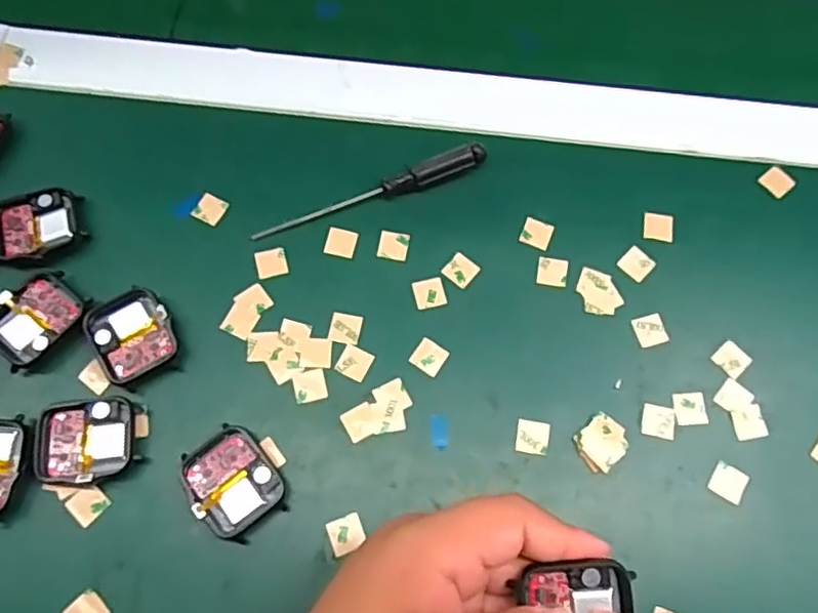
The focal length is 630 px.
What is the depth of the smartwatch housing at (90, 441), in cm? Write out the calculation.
Opposite edges: (34, 440), (135, 440)
True span across the view ≈ 4.8 cm
Span in the image = 135 − 34 = 101 px
Depth = focal length × true span ÷ span in the image = 630 × 4.8 ÷ 101 = 29.9 cm
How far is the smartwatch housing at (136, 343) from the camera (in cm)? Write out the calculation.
Opposite edges: (96, 355), (172, 317)
True span across the view ≈ 4.2 cm
Span in the image = √((172 − 96)² + (355 − 317)²) = 85 px
Depth = focal length × true span ÷ span in the image = 630 × 4.2 ÷ 85 = 31.1 cm
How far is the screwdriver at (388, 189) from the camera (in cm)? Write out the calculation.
Opposite edges: (256, 239), (484, 149)
True span across the view ≈ 13.3 cm
Span in the image = √((484 − 256)² + (239 − 149)²) = 245 px
Depth = focal length × true span ÷ span in the image = 630 × 13.3 ÷ 245 = 34.2 cm
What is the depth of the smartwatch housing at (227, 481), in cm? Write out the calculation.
Opposite edges: (199, 446), (257, 521)
True span across the view ≈ 4.4 cm
Span in the image = √((257 − 199)² + (521 − 446)²) = 95 px
Depth = focal length × true span ÷ span in the image = 630 × 4.4 ÷ 95 = 29.2 cm
